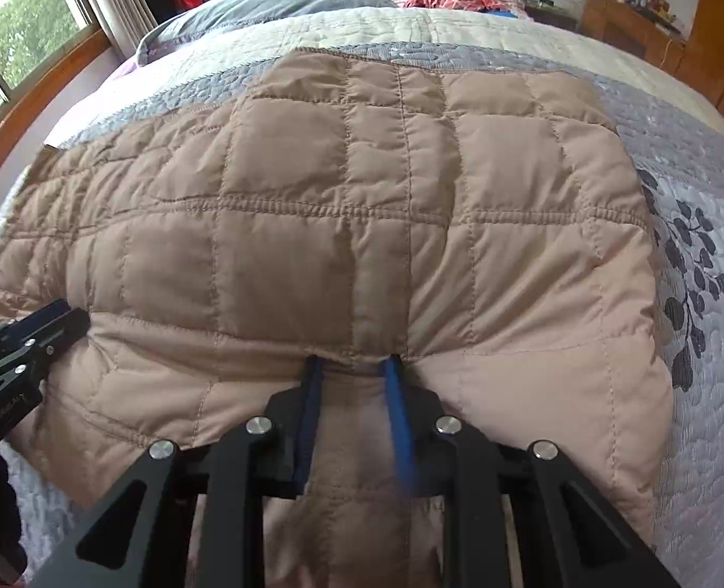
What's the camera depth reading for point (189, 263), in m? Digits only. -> 0.125
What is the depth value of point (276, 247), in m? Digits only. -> 0.126
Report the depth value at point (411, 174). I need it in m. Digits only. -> 0.132
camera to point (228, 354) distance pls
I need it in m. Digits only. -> 0.125
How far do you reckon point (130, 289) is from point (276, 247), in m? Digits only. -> 0.081
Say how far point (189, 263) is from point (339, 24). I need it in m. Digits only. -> 0.394
